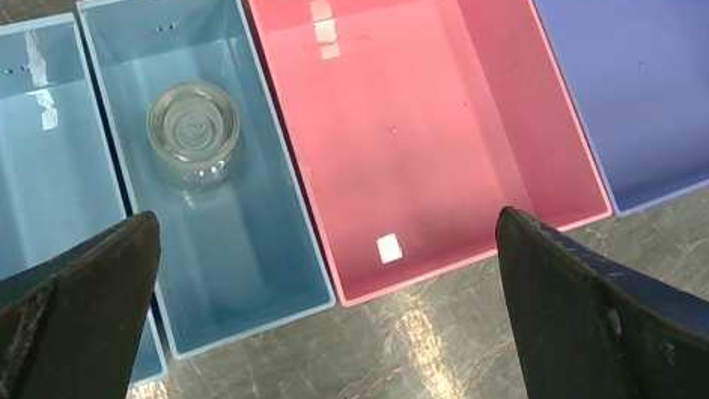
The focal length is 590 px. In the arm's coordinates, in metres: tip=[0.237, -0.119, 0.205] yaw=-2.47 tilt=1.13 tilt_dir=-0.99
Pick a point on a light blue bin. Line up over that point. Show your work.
Light blue bin: at (243, 268)
Spot straight below the gripper: (271, 266)
Offset right in the image ~ -0.016 m
Offset up in the image ~ 0.000 m
Image right, in the arm's axes = (cos(yaw), sin(yaw)) = (cos(-2.47), sin(-2.47)) = (-0.783, -0.622)
Image up, in the arm's axes = (-sin(yaw), cos(yaw)) = (0.622, -0.783)
Move = offset right * image right + offset up * image up = -0.016 * (-0.783, -0.622) + 0.000 * (0.622, -0.783) = (0.013, 0.010) m
Target = tip + move = (0.237, -0.119) + (0.013, 0.010) = (0.250, -0.109) m
Length of the move = sqrt(0.013**2 + 0.010**2) = 0.016 m
Lined up already (within 0.02 m)? 0.016 < 0.02, so yes
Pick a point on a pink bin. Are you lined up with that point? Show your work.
Pink bin: at (426, 110)
Spot straight below the gripper: (271, 266)
Offset right in the image ~ 0.094 m
Offset up in the image ~ 0.096 m
Image right, in the arm's axes = (cos(yaw), sin(yaw)) = (cos(-2.47), sin(-2.47)) = (-0.783, -0.622)
Image up, in the arm's axes = (-sin(yaw), cos(yaw)) = (0.622, -0.783)
Move = offset right * image right + offset up * image up = 0.094 * (-0.783, -0.622) + 0.096 * (0.622, -0.783) = (-0.014, -0.134) m
Target = tip + move = (0.237, -0.119) + (-0.014, -0.134) = (0.223, -0.253) m
Length of the move = sqrt((-0.014)**2 + (-0.134)**2) = 0.135 m
Lined up (within 0.02 m)? 0.135 >= 0.02, so no
